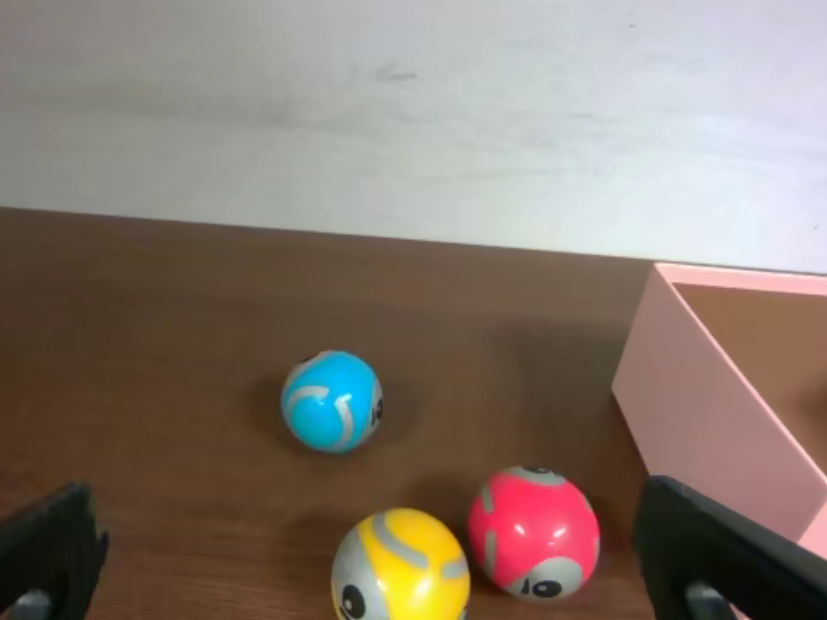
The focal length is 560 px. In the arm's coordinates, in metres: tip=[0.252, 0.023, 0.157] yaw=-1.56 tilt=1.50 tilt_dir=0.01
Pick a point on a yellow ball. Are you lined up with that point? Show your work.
Yellow ball: at (400, 579)
Going straight down, the gripper lands: below the picture
Offset right in the picture ~ 0.018 m
Offset up in the picture ~ 0.071 m
Picture right, in the arm's axes = (cos(yaw), sin(yaw)) = (cos(-1.56), sin(-1.56)) = (0.011, -1.000)
Picture up, in the arm's axes = (-sin(yaw), cos(yaw)) = (1.000, 0.011)
Move = offset right * picture right + offset up * picture up = 0.018 * (0.011, -1.000) + 0.071 * (1.000, 0.011) = (0.071, -0.017) m
Goal = tip + move = (0.252, 0.023) + (0.071, -0.017) = (0.323, 0.006) m
Distance to move = sqrt(0.071**2 + (-0.017)**2) = 0.073 m
Lined up (within 0.02 m)? 0.073 >= 0.02, so no
